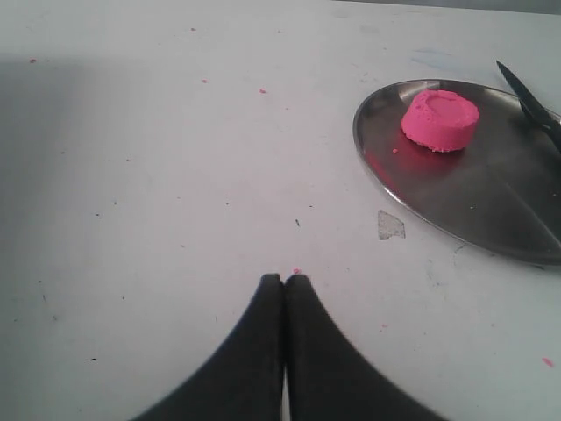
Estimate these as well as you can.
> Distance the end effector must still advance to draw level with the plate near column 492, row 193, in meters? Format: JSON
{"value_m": 0.25}
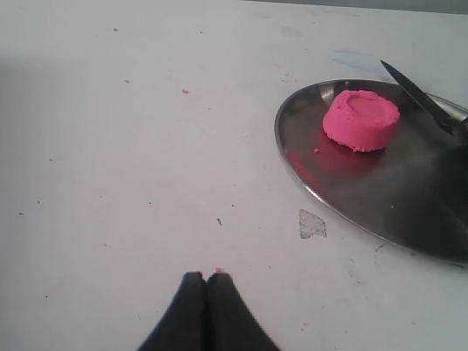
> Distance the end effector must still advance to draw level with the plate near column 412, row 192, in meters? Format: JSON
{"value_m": 0.25}
